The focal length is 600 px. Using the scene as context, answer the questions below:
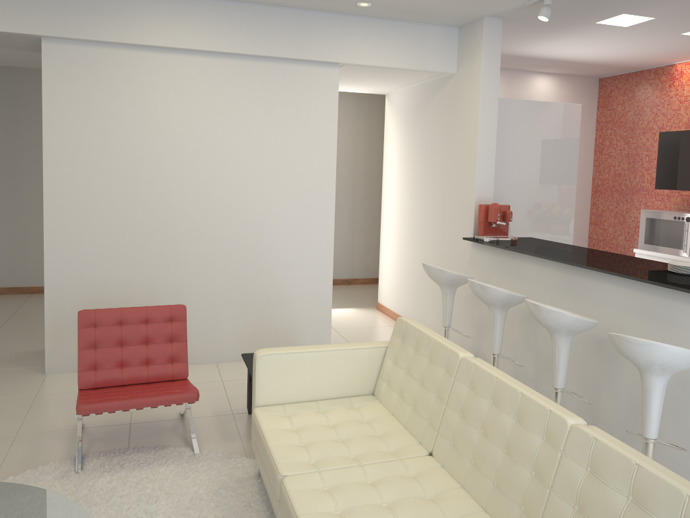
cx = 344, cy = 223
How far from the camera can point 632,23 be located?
5420mm

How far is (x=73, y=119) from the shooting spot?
4885 millimetres

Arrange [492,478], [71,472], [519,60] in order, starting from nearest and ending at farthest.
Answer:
[492,478] → [71,472] → [519,60]

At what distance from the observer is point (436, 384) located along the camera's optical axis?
2.96 m

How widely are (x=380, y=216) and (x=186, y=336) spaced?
224 inches

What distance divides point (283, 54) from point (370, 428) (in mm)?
3417

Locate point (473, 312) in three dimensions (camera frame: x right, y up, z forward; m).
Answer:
(1.18, -0.82, 5.48)

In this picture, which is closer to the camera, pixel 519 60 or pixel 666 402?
pixel 666 402

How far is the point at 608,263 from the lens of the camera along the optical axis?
160 inches

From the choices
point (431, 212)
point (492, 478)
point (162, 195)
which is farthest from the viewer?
point (431, 212)

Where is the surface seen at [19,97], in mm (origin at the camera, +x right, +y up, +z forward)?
(-4246, 1647, 7789)

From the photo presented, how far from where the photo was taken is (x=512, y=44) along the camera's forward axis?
6.43 m

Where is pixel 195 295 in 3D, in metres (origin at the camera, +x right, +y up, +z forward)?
(-1.33, -0.64, 5.32)

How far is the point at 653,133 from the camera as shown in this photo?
7405 millimetres

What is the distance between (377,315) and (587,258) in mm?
3577

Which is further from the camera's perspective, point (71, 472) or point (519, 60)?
point (519, 60)

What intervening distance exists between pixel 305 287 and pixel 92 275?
1.86 metres

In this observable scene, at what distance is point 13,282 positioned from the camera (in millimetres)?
7965

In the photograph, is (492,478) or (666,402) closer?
(492,478)

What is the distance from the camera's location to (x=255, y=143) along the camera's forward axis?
5.36 m

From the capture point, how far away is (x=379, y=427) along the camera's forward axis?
313cm

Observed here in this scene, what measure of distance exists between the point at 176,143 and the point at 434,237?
2.75m

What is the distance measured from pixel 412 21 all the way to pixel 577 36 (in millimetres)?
1718
